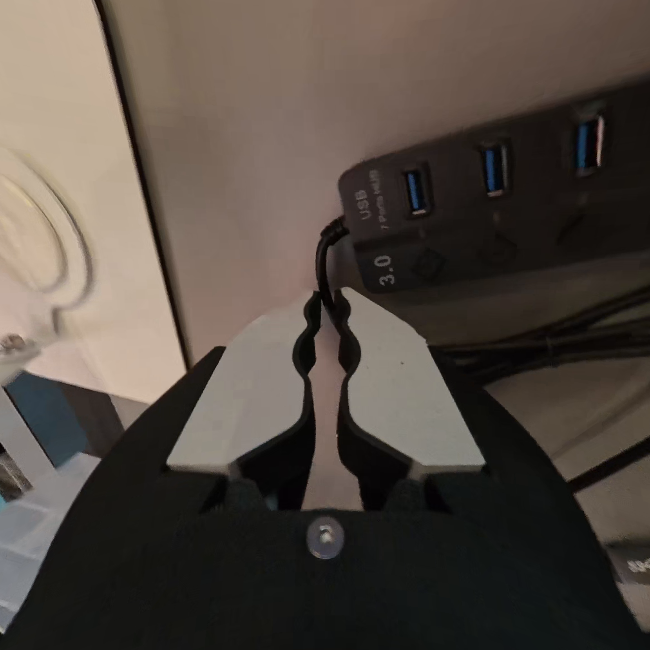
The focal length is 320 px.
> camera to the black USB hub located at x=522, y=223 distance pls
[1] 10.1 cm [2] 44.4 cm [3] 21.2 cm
1
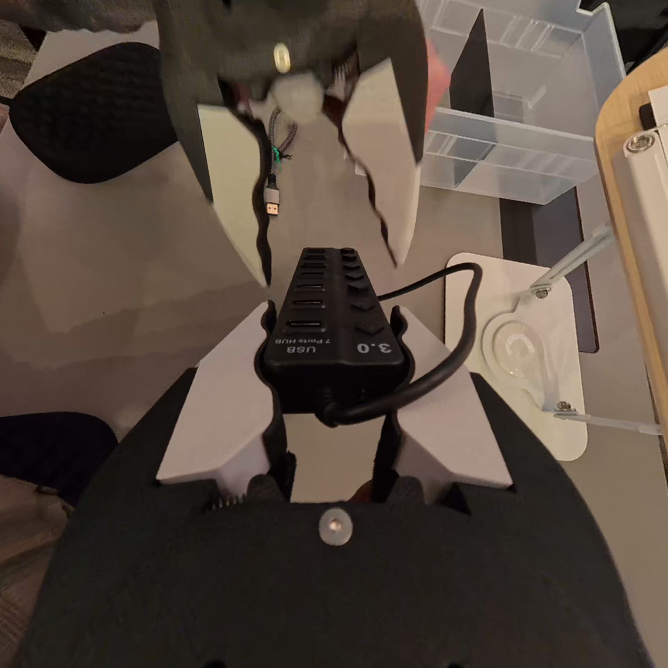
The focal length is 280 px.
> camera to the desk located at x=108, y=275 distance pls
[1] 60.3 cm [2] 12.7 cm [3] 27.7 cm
3
